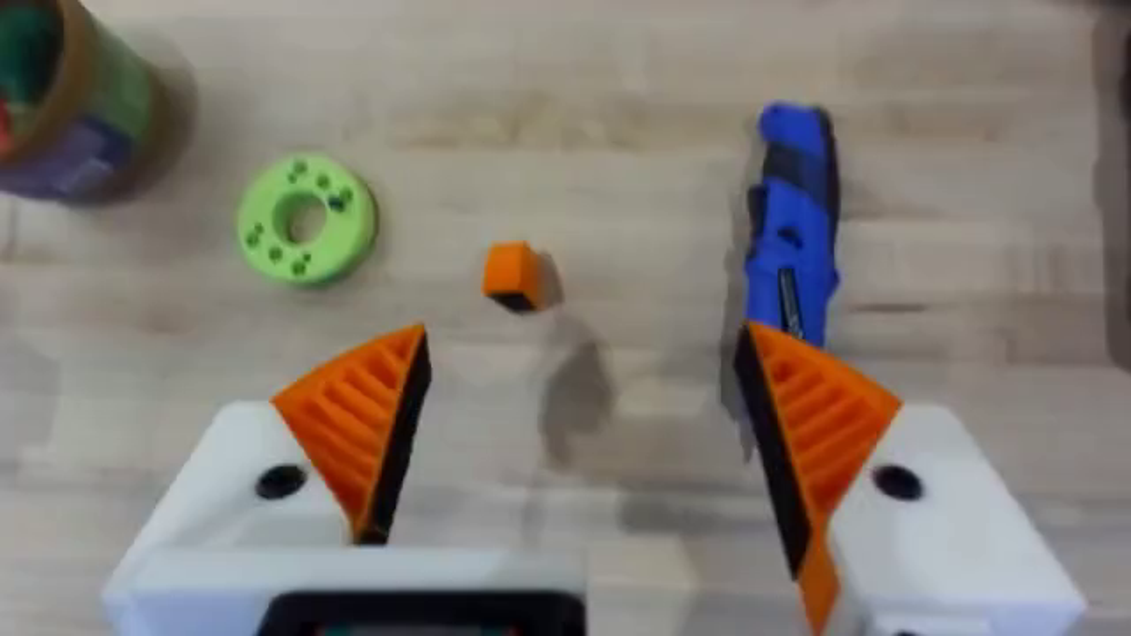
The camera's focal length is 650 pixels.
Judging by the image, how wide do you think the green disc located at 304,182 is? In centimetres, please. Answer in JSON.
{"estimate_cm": 9}
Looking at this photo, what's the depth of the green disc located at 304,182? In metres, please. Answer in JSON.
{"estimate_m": 0.43}
